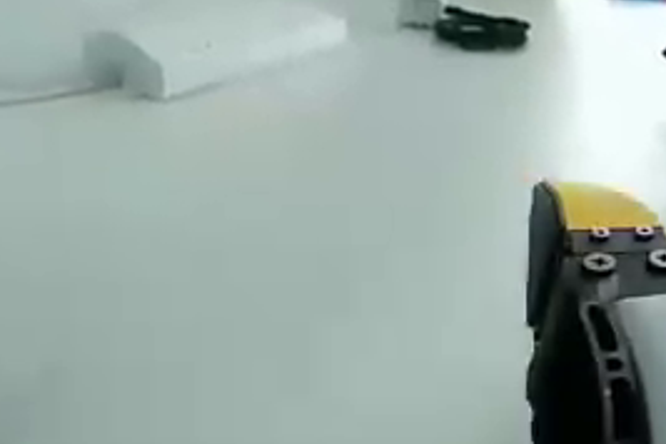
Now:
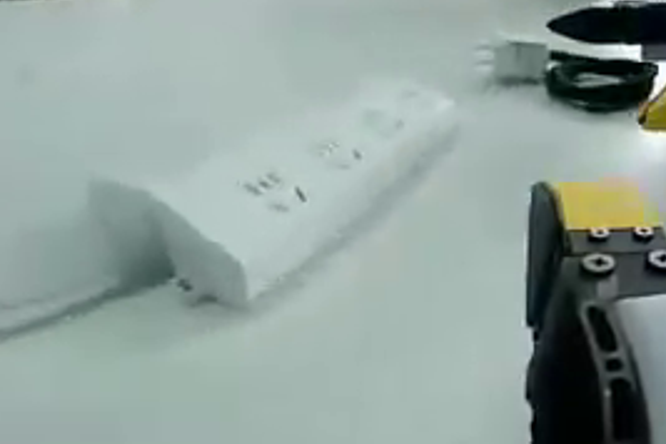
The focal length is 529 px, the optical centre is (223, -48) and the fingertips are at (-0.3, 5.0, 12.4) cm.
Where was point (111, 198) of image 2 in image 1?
[97, 38]
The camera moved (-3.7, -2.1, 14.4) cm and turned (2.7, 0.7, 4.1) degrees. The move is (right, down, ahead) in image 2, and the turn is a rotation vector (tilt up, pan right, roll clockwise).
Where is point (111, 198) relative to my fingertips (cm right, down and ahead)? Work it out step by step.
In image 1: (97, 38)
Lens distortion: too large to triangulate
Estimated depth ≈ 20.6 cm
Right of the camera ≈ -4.8 cm
Down from the camera ≈ 10.5 cm
From the fingertips = (right, down, depth) - fingertips = (-4.8, 10.5, 20.6) - (-0.3, 5.0, 12.4) = (-4.5, 5.5, 8.2) cm
Between the fingers? no
